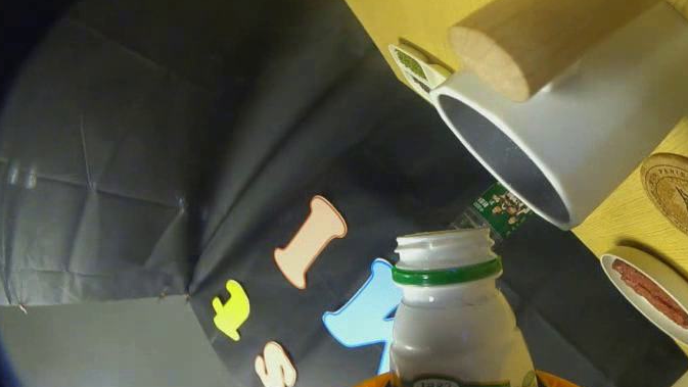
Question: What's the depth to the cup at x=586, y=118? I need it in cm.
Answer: roughly 7.6 cm

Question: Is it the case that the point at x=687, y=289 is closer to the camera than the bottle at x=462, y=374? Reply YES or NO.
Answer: NO

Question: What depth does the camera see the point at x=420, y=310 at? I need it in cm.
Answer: roughly 9.9 cm

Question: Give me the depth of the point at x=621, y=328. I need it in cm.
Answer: roughly 43.8 cm

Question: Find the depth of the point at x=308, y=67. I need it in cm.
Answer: roughly 85.0 cm

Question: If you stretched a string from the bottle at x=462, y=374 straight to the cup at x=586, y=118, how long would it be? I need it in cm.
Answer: roughly 9.8 cm

